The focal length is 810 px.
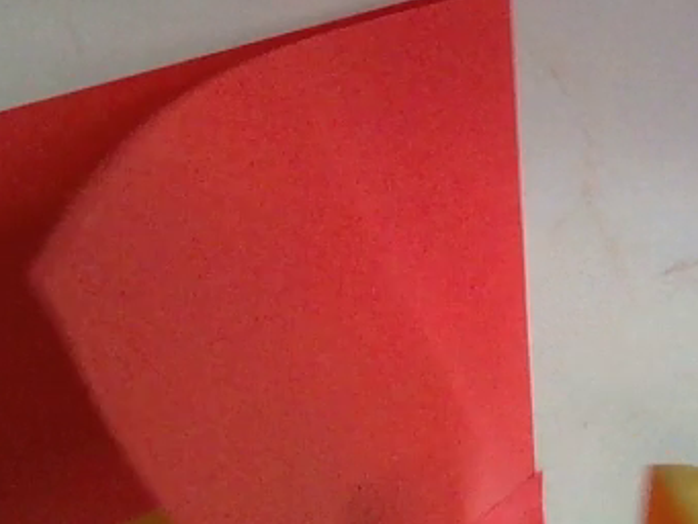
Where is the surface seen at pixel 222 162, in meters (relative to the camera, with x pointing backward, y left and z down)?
(-0.104, 0.016, -0.013)

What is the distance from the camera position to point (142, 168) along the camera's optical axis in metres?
0.100

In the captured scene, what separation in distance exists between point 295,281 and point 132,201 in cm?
2.6

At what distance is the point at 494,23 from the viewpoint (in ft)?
0.391

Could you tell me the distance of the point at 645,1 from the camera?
0.446 feet

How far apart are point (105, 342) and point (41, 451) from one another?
0.015 meters

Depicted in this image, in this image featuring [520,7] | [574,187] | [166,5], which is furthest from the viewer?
[574,187]

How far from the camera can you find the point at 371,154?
4.56 inches

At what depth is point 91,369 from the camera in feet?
0.344

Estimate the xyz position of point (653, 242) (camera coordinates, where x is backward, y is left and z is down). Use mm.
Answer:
(-163, -64, -4)

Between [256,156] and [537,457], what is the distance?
9.6 centimetres

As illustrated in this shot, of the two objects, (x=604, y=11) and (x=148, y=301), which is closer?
(x=148, y=301)

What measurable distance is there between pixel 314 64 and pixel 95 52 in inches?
1.07

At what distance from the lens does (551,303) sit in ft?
0.496

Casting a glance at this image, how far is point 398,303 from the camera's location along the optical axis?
129mm

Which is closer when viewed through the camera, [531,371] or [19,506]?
[19,506]

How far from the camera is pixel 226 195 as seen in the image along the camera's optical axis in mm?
106

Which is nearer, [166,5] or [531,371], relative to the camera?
[166,5]

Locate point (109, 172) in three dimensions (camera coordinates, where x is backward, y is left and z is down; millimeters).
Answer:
(-97, 27, -10)

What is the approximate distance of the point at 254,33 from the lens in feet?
0.328

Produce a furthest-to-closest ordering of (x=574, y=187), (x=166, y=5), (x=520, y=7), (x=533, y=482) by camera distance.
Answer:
(x=533, y=482)
(x=574, y=187)
(x=520, y=7)
(x=166, y=5)

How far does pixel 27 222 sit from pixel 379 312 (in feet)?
0.174
